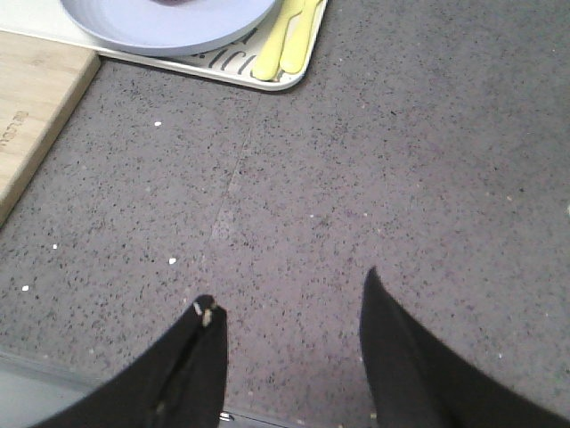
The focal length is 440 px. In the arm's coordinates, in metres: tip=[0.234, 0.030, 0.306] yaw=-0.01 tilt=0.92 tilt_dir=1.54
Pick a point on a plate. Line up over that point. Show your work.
Plate: at (141, 27)
Spot straight below the gripper: (288, 416)
Error right in the picture ≈ -0.143 m
Error up in the picture ≈ 0.357 m
Picture right, in the arm's axes = (cos(yaw), sin(yaw)) = (cos(-0.01), sin(-0.01)) = (1.000, -0.010)
Picture up, in the arm's axes = (-sin(yaw), cos(yaw)) = (0.010, 1.000)
Move = error right × picture right + error up × picture up = -0.143 × (1.000, -0.010) + 0.357 × (0.010, 1.000) = (-0.139, 0.358) m
Goal = tip + move = (0.234, 0.030) + (-0.139, 0.358) = (0.095, 0.388) m
Distance to move = √((-0.139)² + 0.358²) = 0.384 m
Lined up to begin with (within 0.02 m)? 0.384 ≥ 0.02, so no
